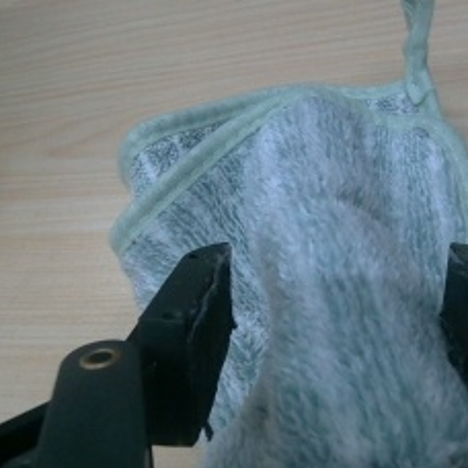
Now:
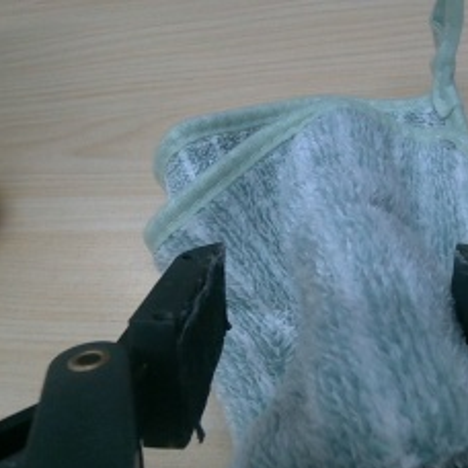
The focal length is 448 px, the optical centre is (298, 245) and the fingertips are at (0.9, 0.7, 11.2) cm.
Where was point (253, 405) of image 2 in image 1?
[221, 413]
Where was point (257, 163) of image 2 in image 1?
[221, 159]
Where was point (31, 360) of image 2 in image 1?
[4, 364]
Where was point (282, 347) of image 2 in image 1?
[253, 350]
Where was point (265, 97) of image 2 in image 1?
[239, 89]
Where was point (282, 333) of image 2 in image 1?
[253, 335]
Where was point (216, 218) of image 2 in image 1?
[178, 220]
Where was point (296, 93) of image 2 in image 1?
[269, 84]
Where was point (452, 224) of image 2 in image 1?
[426, 216]
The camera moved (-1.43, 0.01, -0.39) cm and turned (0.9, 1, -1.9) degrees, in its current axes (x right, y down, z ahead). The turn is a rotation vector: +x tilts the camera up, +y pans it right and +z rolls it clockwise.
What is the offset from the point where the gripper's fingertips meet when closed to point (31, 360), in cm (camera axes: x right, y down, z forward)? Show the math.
In image 1: (4, 364)
Lens distortion: small
With the camera's turn undone = (4, 364) rotated by (-0.9, -1, 1.9) degrees = (-13, 363)
Disparity in x = -13 - 31 = -44 px
Pixels from centre = -13 - 298 = -311 px
Depth = (focal length * move right - pixels from centre * move ahead) / disparity = (448 * (-1.43) - (-311) * (-0.39)) / (-44) = (-640.64 - 121.29) / (-44) = -761.93 / (-44) = 17.3 cm
Right of the camera = (x - centre x) * depth / focal length = (31 - 298) * 17.3 / 448 = -10.3 cm
Down from the camera = (y - centre y) * depth / focal length = (360 - 245) * 17.3 / 448 = 4.4 cm
From the fingertips = (right, down, depth) - fingertips = (-10.3, 4.4, 17.3) - (0.9, 0.7, 11.2) = (-11.2, 3.7, 6.1) cm
Between the fingers? no
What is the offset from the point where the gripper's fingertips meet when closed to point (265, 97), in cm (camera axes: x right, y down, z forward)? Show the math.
In image 1: (239, 89)
Lens distortion: small
With the camera's turn undone = (239, 89) rotated by (-0.9, -1, 1.9) degrees = (236, 95)
Disparity in x = 236 - 265 = -29 px
Pixels from centre = 236 - 298 = -62 px
Depth = (focal length * move right - pixels from centre * move ahead) / disparity = (448 * (-1.43) - (-62) * (-0.39)) / (-29) = (-640.64 - 24.18) / (-29) = -664.82 / (-29) = 22.9 cm
Right of the camera = (x - centre x) * depth / focal length = (265 - 298) * 22.9 / 448 = -1.7 cm
Down from the camera = (y - centre y) * depth / focal length = (97 - 245) * 22.9 / 448 = -7.6 cm
From the fingertips = (right, down, depth) - fingertips = (-1.7, -7.6, 22.9) - (0.9, 0.7, 11.2) = (-2.6, -8.3, 11.7) cm
Between the fingers? no
